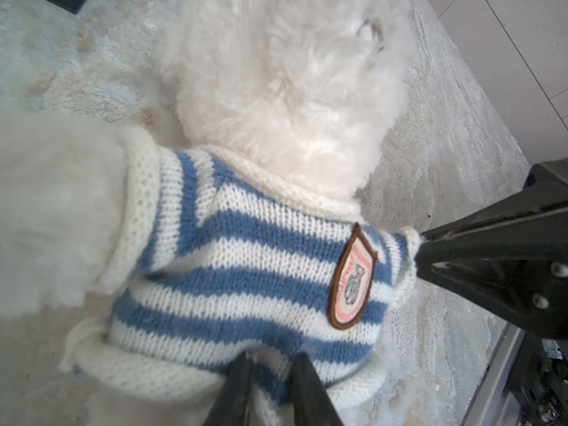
- The spot at [211, 141] or the spot at [486, 102], farther from camera? Reply in plain English.
- The spot at [486, 102] is deeper.
- Which lies at the greater depth: the spot at [208, 229] or the spot at [122, 112]? Reply in plain English.
- That's the spot at [122, 112].
- Give me the direct distance from the spot at [211, 141] to the spot at [105, 23]. Reply in plain English.
- I get 169 millimeters.
- Which is farther out, the spot at [105, 23] or the spot at [285, 169]? Reply in plain English.
- The farther one is the spot at [105, 23].
- Estimate the distance between the camera and the spot at [213, 242]. Reply in plain English.
- Somewhere near 71 millimeters.
- Report the point-to-point distance between the spot at [122, 112] and the spot at [486, 102]. Reply in plain English.
- I get 558 millimeters.
